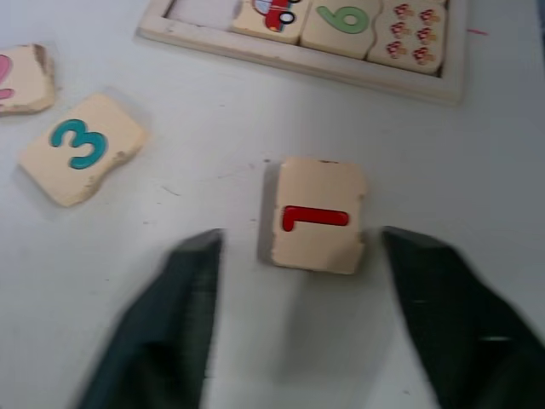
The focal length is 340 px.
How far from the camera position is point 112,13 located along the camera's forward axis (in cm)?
14.1

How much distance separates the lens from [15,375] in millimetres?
93

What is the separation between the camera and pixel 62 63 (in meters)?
0.131

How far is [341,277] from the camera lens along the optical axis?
10.6 cm

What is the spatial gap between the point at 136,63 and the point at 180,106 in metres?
0.028

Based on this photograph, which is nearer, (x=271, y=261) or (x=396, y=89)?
(x=271, y=261)

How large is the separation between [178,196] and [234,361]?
0.055 meters

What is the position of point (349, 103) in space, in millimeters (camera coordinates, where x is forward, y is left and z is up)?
(129, -29, 38)

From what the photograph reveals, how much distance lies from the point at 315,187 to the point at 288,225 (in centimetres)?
1.5

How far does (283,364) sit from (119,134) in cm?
9.3

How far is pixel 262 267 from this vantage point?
106 millimetres

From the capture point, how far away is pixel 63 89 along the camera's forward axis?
12.7 cm

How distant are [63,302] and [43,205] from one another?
0.109ft

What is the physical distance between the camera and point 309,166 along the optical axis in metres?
0.111

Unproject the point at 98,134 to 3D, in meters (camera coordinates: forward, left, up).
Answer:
(0.117, 0.061, 0.024)

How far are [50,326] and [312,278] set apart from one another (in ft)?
0.260

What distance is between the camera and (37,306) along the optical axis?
0.099 m

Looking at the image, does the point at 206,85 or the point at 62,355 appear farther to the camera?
the point at 206,85

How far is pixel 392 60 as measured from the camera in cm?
13.4

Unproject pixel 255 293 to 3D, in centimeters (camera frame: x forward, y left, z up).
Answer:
(10.3, 0.6, -2.8)

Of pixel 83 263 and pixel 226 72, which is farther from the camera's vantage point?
pixel 226 72
